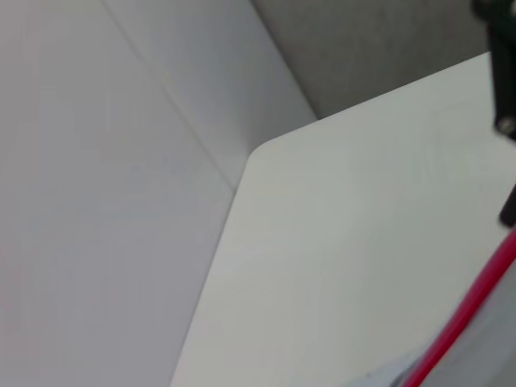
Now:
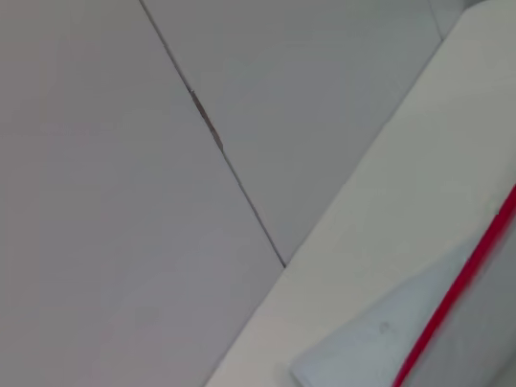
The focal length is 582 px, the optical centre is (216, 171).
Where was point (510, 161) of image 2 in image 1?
[321, 356]
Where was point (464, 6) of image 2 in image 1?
[248, 150]
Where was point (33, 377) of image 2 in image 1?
out of view
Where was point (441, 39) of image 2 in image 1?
[233, 191]
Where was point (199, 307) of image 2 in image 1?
out of view
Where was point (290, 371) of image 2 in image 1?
out of view
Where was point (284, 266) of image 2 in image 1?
out of view
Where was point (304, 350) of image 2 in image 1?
out of view
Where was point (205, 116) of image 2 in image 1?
out of view
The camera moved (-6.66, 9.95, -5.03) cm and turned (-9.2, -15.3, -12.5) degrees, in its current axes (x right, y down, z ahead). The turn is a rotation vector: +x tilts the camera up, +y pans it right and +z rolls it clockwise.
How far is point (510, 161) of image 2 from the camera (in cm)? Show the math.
Same point in image 1: (321, 356)
Lens distortion: small
Without the rotation = (321, 356) rotated by (9.2, 15.3, 12.5) degrees = (449, 304)
Shift in y = 304 - 161 = 143 px
Pixels from centre = 304 - 171 = 133 px
Depth = (focal length * move down - pixels from centre * move ahead) / shift = (582 * 9.95 - 133 * (-5.03)) / 143 = (5790.9 - (-668.99)) / 143 = 6459.89 / 143 = 45.2 cm
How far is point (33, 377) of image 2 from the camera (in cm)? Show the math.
Same point in image 1: out of view, so can't triangulate
Estimated depth: about 32.1 cm
